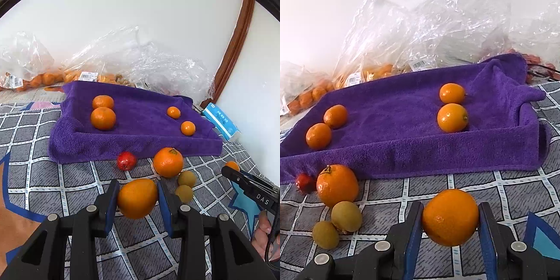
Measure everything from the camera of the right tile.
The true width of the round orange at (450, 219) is 3.2 centimeters.
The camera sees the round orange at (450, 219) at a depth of 9.8 centimeters.
